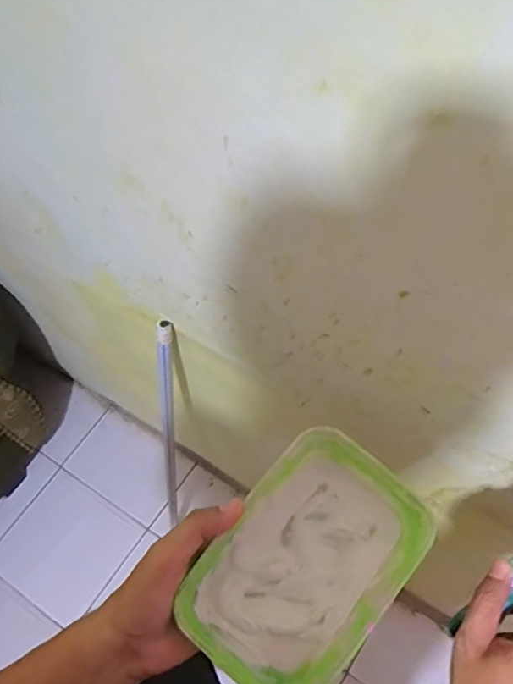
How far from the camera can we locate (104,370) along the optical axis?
1.17 meters

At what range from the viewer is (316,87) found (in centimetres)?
29.9

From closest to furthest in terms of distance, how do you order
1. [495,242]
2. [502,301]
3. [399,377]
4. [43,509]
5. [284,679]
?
1. [495,242]
2. [502,301]
3. [284,679]
4. [399,377]
5. [43,509]

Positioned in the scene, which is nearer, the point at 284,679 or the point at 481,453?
the point at 284,679

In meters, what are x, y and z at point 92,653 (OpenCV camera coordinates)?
(-0.108, 0.206, 0.347)

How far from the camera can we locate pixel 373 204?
32.5 cm

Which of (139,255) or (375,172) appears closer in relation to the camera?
(375,172)

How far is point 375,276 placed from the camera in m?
0.38

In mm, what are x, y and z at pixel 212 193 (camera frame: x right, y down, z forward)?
(-32, -106, 415)

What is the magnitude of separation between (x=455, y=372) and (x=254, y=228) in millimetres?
187

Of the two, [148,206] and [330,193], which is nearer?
[330,193]

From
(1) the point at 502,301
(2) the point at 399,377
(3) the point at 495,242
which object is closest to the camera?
(3) the point at 495,242

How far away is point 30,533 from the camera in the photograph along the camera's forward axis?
1395 mm

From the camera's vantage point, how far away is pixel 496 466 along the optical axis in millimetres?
493

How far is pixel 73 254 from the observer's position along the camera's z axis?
69.6cm

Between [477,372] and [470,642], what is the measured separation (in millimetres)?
193

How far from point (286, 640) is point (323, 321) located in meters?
0.25

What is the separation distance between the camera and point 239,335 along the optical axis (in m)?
0.62

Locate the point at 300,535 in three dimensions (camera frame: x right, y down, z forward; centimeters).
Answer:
(3.4, 14.8, 40.7)

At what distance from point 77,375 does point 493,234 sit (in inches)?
44.66

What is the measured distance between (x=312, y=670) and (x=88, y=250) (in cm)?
50.2

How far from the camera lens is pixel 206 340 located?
0.68 m

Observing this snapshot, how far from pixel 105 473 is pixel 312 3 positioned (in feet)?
4.47
